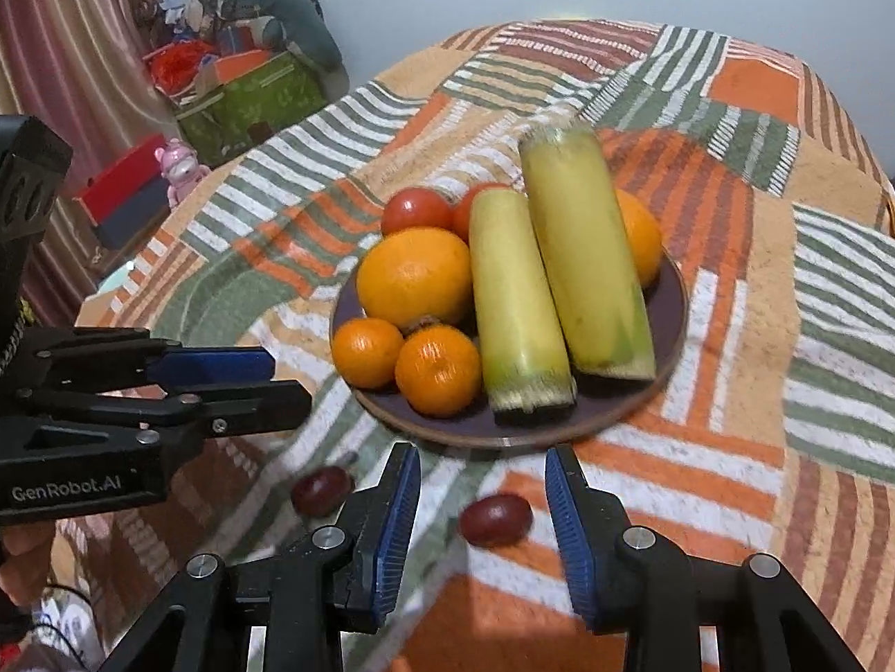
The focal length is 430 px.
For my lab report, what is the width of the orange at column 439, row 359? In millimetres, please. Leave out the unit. 35
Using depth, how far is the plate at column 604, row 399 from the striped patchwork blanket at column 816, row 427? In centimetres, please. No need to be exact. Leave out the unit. 12
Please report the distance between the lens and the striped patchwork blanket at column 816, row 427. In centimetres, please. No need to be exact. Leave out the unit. 16
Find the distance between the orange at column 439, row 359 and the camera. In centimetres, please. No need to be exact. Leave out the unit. 17
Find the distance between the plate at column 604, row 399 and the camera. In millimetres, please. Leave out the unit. 172
